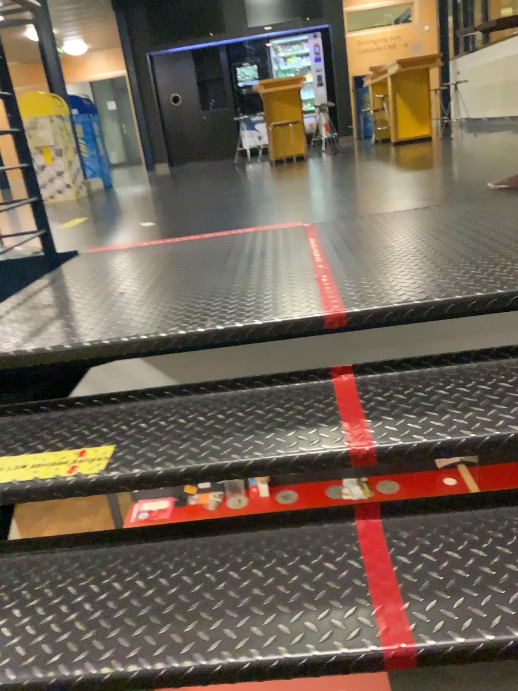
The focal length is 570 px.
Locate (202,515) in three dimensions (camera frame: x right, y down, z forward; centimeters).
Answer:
(-11, 36, 116)

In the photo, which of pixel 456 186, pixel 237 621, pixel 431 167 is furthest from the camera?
pixel 431 167

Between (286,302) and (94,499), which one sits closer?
(94,499)

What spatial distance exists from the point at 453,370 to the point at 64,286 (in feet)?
4.06

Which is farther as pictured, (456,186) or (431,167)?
(431,167)

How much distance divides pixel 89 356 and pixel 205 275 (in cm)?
54

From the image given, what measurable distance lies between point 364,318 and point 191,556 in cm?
62

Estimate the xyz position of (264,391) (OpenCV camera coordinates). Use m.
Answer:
(0.02, 0.12, 1.34)

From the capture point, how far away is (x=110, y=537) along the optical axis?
1.17m

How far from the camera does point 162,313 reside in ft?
4.81

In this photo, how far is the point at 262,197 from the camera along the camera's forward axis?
10.7 feet

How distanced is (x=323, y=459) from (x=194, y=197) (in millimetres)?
2864

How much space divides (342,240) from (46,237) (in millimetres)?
1380

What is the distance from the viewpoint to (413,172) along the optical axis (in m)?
3.53

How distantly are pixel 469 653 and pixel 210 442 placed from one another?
578mm

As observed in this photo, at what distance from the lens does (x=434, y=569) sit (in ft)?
3.24

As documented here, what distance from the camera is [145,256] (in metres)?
2.17

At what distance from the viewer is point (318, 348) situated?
7.54 feet

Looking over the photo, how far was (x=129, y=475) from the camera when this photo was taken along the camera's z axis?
3.63 ft

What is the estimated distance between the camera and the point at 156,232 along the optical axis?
264cm

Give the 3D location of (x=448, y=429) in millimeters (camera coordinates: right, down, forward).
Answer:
(364, 175, 1100)

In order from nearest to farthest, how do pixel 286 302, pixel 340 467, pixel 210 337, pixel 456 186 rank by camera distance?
pixel 340 467, pixel 210 337, pixel 286 302, pixel 456 186

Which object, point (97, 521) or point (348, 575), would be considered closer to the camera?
point (348, 575)
